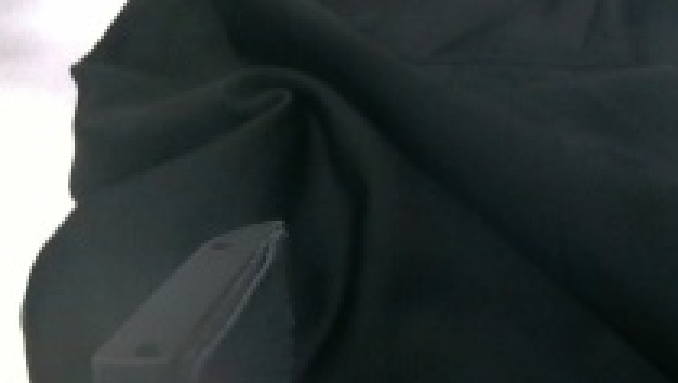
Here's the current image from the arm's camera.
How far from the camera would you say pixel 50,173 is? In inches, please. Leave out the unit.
8.3
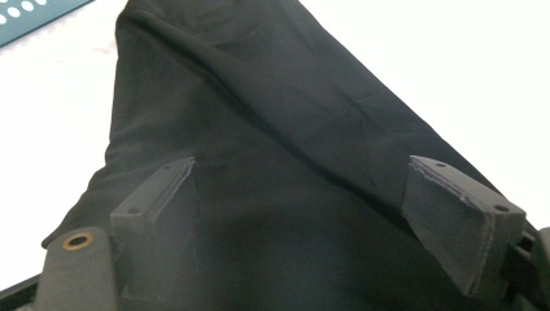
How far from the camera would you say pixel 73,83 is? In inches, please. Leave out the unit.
9.9
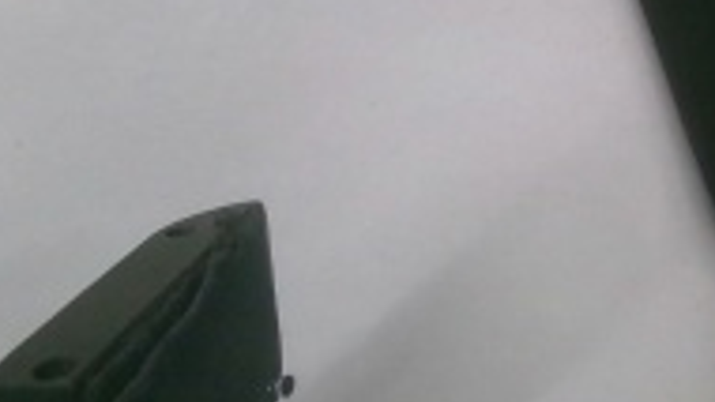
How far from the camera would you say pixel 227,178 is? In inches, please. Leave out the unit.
6.3
